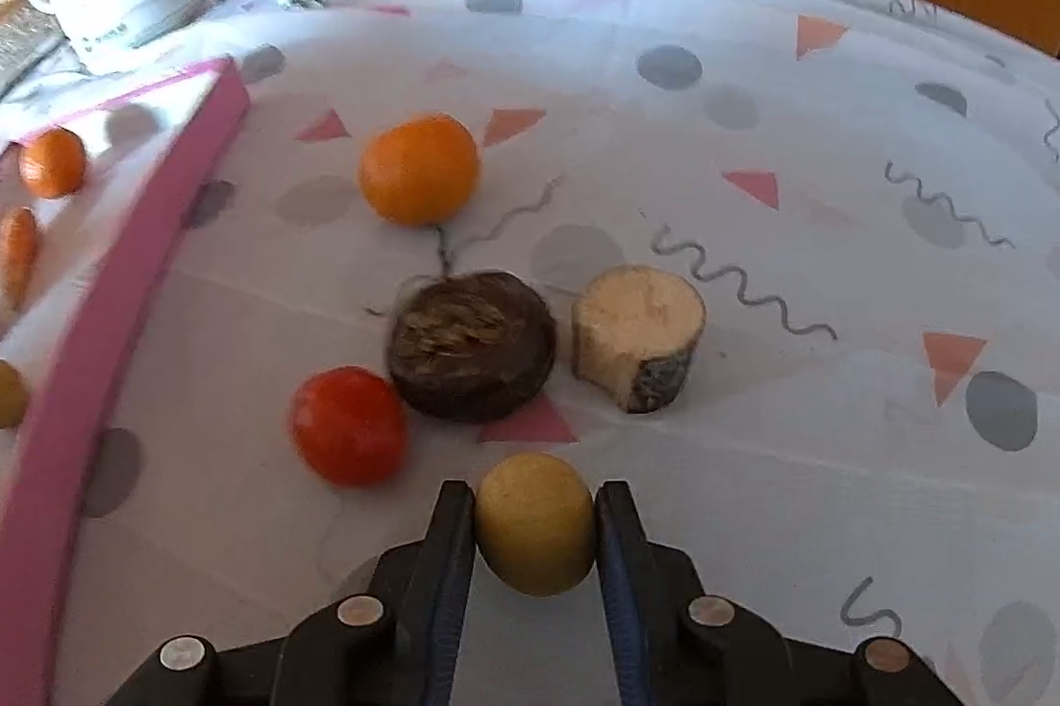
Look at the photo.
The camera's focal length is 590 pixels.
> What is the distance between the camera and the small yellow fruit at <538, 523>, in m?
around 0.106m
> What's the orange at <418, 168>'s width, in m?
around 0.041m
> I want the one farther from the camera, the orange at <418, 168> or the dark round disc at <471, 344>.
the orange
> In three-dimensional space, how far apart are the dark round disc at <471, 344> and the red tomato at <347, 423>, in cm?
around 3.6cm
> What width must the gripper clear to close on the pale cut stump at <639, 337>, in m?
around 0.032m
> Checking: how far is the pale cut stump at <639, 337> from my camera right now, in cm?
around 14.2cm
